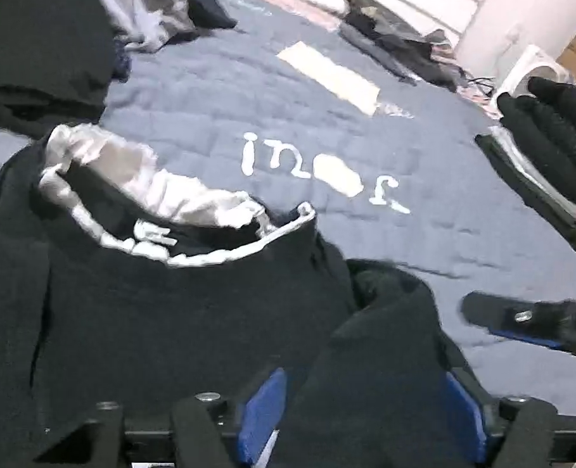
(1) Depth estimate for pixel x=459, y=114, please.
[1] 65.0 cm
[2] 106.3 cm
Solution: [2] 106.3 cm
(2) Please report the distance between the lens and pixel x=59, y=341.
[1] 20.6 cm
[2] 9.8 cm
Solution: [1] 20.6 cm
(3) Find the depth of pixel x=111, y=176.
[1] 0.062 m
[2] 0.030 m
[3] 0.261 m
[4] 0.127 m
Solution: [3] 0.261 m
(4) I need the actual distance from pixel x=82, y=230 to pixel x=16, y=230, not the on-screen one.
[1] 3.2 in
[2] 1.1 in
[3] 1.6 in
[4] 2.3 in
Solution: [3] 1.6 in
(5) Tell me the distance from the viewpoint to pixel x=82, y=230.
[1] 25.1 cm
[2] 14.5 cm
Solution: [1] 25.1 cm
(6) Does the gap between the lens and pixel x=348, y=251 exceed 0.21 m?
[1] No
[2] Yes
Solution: [2] Yes
